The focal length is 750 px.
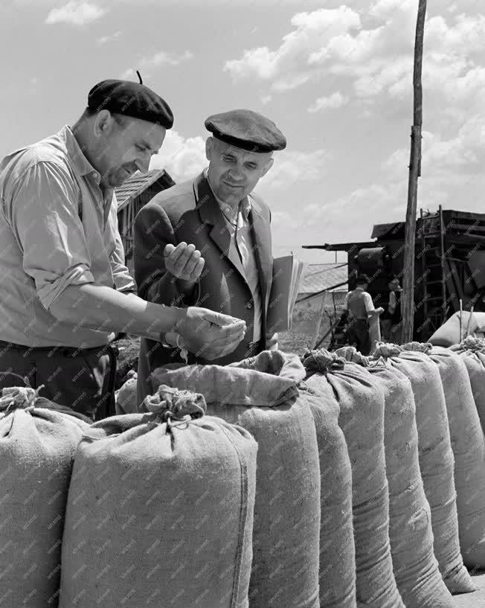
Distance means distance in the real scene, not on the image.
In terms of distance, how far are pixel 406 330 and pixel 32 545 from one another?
10275 millimetres

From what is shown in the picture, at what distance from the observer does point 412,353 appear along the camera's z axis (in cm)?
312

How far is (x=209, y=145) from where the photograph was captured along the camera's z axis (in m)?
2.75

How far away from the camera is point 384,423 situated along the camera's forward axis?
259cm

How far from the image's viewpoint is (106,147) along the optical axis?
7.13ft

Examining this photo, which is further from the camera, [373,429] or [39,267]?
[373,429]

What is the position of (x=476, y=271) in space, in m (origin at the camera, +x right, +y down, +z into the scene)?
(4.69, -0.66, 14.98)

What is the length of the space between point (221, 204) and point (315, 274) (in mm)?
21626

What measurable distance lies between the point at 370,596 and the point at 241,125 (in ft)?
5.39

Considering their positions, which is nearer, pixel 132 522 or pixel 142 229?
pixel 132 522

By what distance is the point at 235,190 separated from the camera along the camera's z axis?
271cm

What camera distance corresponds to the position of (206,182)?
9.09 feet

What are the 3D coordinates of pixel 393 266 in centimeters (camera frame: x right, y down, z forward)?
(312, -78, 1539)

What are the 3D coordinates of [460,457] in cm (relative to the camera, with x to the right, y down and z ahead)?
(96, 67, 328)

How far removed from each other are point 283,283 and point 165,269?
458 mm

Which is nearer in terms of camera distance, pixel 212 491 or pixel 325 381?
pixel 212 491

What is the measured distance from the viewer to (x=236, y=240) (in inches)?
107

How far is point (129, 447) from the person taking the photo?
1.53 meters

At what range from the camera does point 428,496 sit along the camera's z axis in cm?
296

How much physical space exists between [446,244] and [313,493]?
13290mm

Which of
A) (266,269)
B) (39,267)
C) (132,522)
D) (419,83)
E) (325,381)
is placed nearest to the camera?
(132,522)

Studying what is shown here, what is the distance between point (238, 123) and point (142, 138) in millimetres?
619

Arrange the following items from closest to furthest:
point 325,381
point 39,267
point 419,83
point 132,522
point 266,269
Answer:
1. point 132,522
2. point 39,267
3. point 325,381
4. point 266,269
5. point 419,83
